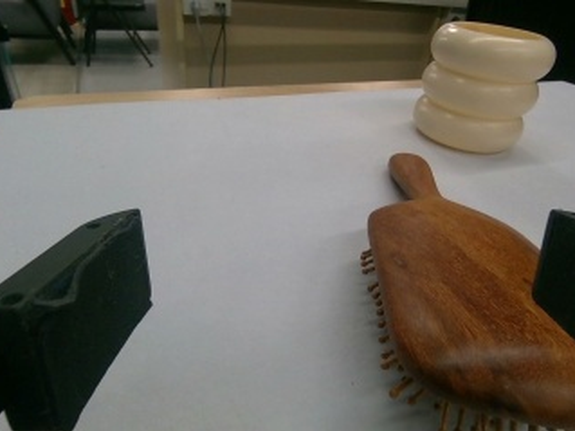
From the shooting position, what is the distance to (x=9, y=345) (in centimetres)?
5.4

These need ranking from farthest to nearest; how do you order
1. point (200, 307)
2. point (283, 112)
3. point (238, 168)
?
point (283, 112)
point (238, 168)
point (200, 307)

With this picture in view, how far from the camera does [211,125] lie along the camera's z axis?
364 millimetres

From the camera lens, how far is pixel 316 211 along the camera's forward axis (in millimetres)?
257

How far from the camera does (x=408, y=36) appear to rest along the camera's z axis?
171.5cm

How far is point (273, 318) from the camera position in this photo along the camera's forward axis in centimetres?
17.8

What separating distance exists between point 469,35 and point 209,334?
1.021ft

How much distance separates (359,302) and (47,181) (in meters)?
0.215

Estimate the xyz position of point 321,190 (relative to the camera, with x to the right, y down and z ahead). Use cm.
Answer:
(2.5, -1.8, 28.1)

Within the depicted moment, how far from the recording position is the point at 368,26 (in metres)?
1.635

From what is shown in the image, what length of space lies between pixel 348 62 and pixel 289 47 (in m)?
0.281

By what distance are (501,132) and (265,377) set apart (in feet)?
1.027

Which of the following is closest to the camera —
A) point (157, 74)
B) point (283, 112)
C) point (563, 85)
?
point (283, 112)

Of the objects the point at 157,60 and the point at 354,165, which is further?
the point at 157,60

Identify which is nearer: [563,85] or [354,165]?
[354,165]

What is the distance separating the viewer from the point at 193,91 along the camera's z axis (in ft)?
1.642

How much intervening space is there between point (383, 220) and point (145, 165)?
0.601ft

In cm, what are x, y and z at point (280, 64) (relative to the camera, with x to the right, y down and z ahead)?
(-2.9, -62.4, 161.3)

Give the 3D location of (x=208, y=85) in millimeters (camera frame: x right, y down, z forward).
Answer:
(-316, -518, 1572)

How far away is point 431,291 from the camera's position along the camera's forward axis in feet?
0.490

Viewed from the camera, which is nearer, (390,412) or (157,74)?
(390,412)

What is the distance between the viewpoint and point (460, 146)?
14.00 inches

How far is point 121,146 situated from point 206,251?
0.149 m
